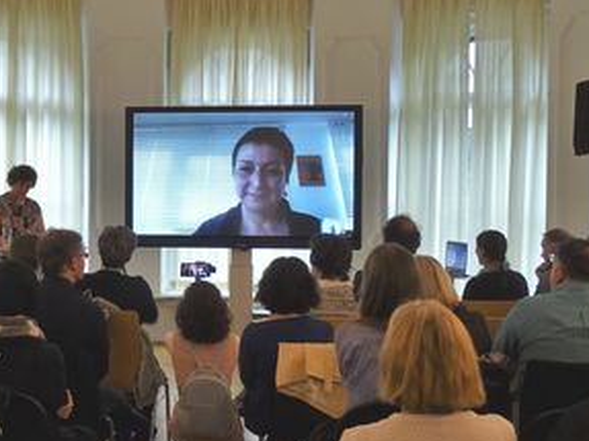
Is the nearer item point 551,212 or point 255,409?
point 255,409

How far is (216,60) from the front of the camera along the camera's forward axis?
28.2 feet

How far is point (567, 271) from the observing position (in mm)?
3974

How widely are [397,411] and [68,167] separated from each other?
6.20 meters

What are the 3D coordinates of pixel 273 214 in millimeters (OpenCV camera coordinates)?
(-189, -54, 7947)

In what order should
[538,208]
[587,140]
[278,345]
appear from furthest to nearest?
1. [538,208]
2. [587,140]
3. [278,345]

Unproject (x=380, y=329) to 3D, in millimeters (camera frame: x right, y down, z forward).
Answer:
(286, 374, 3267)

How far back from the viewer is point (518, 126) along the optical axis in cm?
791

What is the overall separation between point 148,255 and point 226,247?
3.20ft

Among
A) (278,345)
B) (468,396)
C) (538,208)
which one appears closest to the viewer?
(468,396)

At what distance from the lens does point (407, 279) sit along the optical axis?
3249mm

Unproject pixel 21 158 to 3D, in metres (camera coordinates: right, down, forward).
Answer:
(-2.43, -0.55, 7.94)

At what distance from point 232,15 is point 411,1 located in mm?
1598

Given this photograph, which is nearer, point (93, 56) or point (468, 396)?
point (468, 396)

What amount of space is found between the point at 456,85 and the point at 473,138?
497 mm

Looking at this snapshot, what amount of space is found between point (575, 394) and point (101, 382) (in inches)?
75.4

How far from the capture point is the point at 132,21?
8.40m

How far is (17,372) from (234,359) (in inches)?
52.7

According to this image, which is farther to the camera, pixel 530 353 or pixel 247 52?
pixel 247 52

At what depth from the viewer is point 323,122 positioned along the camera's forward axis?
7950 mm

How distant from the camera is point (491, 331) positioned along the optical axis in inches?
178

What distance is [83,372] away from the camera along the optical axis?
353cm

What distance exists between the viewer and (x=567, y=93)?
764 centimetres
